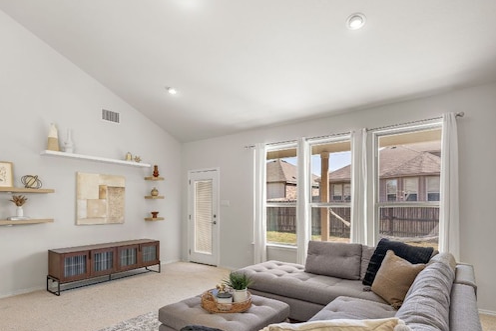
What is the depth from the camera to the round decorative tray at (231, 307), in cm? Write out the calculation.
Edges: (200, 301), (252, 305)
Actual size parallel to the image plane ≈ 39.7 cm
Size in the image = √((252 − 200)² + (305 − 301)²) = 52 px
Focal length ≈ 310 px
Distance from the camera = focal length × actual size / size in the image = 310 × 39.7 / 52 = 236.7 cm
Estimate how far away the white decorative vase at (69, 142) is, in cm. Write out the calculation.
Edges: (69, 128), (68, 152)
Actual size parallel to the image plane ≈ 35.5 cm
Size in the image = √((69 − 68)² + (152 − 128)²) = 24 px
Distance from the camera = focal length × actual size / size in the image = 310 × 35.5 / 24 = 458.5 cm
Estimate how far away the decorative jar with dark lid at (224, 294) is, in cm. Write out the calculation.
Edges: (223, 284), (223, 303)
Actual size parallel to the image plane ≈ 15.4 cm
Size in the image = 303 − 284 = 19 px
Distance from the camera = focal length × actual size / size in the image = 310 × 15.4 / 19 = 251.3 cm
